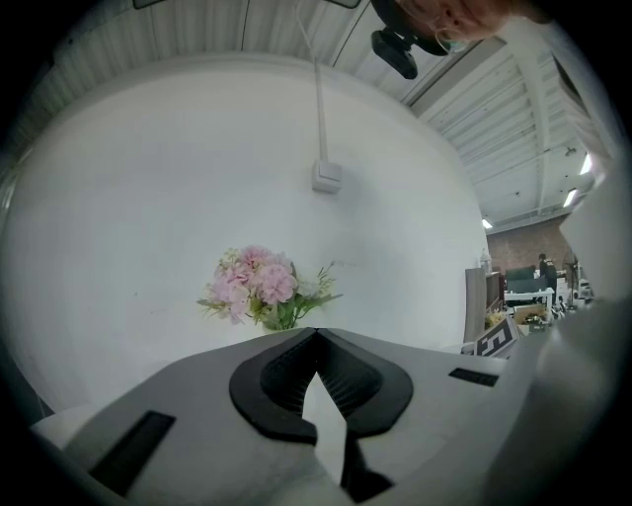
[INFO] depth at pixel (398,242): 21.0 inches
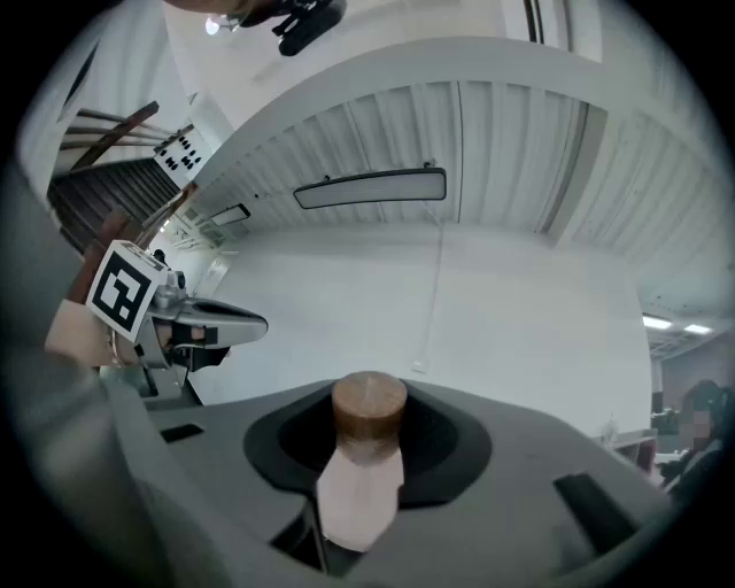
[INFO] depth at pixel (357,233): 71.5 inches
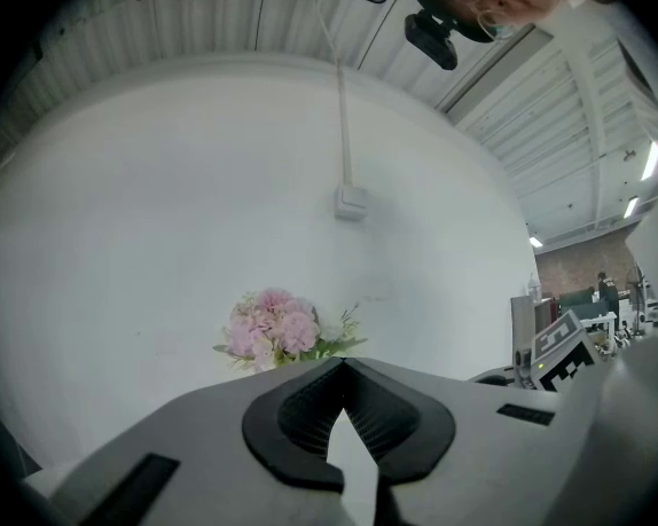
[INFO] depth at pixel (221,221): 15.6 inches
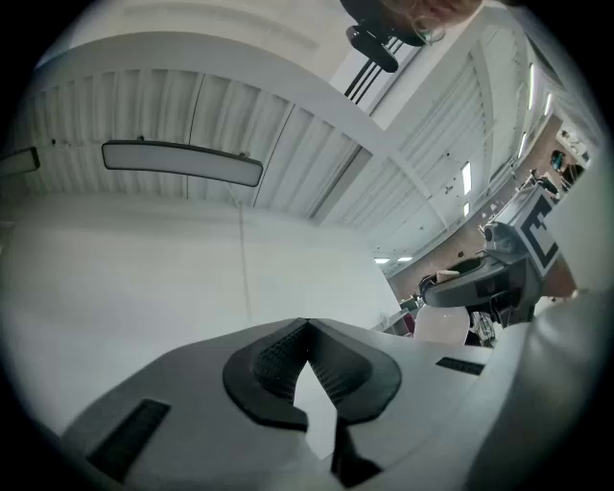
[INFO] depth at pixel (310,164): 55.9 inches
